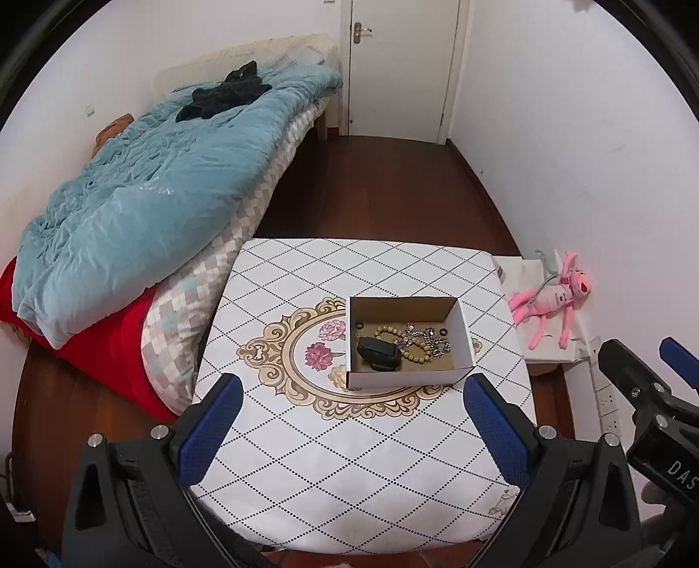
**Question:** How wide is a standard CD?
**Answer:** About 12 centimetres.

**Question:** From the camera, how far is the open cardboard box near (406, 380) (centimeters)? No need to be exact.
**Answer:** 36 centimetres

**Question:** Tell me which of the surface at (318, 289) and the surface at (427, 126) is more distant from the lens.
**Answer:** The surface at (427, 126)

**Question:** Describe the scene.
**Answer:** A bedroom with a dark wooden floor is seen from above, with a bed on the left and a closed white door at the back. In the middle, a table with a patterned white cover holds an open box with beads and a black object inside. A pink plush toy sits on a white surface to the right, and gripper parts show at the bottom and right edges.

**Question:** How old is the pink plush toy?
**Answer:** Can't tell from the photo.

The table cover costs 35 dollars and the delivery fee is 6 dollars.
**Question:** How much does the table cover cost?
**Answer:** The table cover costs 35 dollars.

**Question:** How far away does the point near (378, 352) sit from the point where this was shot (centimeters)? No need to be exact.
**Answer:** 36 centimetres

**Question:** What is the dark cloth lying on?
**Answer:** The dark cloth is lying on the blue bedding on the bed.

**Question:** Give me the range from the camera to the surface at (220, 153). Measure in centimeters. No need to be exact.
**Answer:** 53 centimetres

